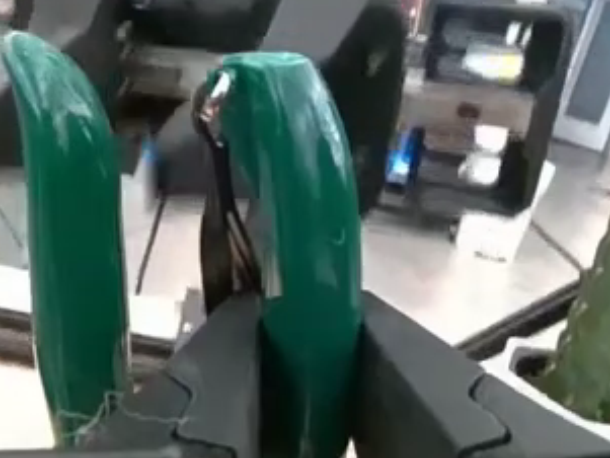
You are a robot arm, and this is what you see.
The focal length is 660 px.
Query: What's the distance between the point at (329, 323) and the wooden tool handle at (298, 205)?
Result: I don't see a wooden tool handle.
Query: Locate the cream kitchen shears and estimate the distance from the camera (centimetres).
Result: I can't tell, because I don't see any cream kitchen shears.
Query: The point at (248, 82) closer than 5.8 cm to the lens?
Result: No.
